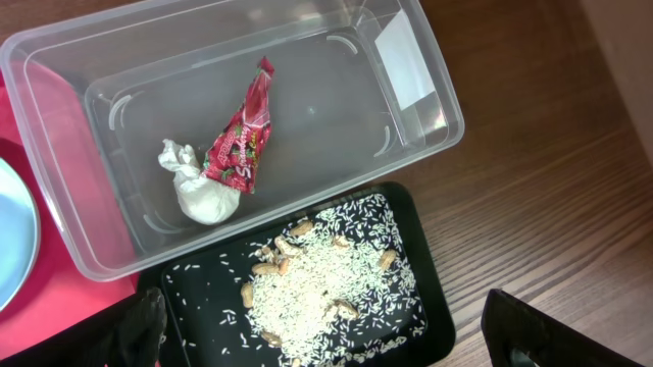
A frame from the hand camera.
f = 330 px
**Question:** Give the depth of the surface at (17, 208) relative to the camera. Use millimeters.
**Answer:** About 297 mm.

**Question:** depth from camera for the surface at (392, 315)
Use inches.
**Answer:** I'd estimate 14.0 in.

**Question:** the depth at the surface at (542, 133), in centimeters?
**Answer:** Somewhere near 41.4 cm.

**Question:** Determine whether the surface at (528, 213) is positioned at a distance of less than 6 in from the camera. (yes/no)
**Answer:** No.

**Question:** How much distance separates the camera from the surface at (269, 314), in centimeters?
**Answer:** Somewhere near 33.3 cm.

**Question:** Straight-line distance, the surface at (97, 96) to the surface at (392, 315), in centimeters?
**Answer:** 37.2 cm

